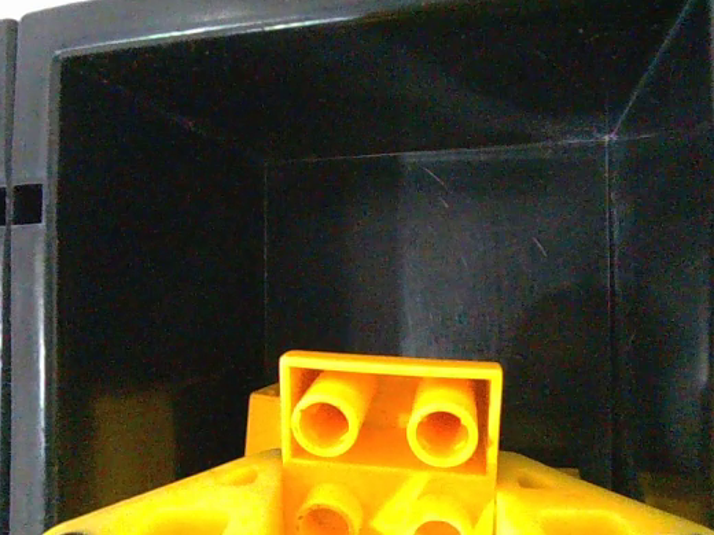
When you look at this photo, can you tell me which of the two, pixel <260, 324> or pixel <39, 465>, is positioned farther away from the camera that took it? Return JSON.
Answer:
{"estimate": "pixel <260, 324>"}
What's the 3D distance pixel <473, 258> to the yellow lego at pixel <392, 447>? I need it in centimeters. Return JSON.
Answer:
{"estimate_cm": 7.6}
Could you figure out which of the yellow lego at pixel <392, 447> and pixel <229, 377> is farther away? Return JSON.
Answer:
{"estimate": "pixel <229, 377>"}
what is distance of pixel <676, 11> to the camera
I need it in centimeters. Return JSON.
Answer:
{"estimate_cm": 7.4}
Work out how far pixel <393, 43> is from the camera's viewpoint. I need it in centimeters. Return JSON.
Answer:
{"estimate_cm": 8.9}
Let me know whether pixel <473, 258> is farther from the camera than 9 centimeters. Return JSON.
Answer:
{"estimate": true}
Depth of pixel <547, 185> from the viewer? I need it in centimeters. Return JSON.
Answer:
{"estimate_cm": 14.1}
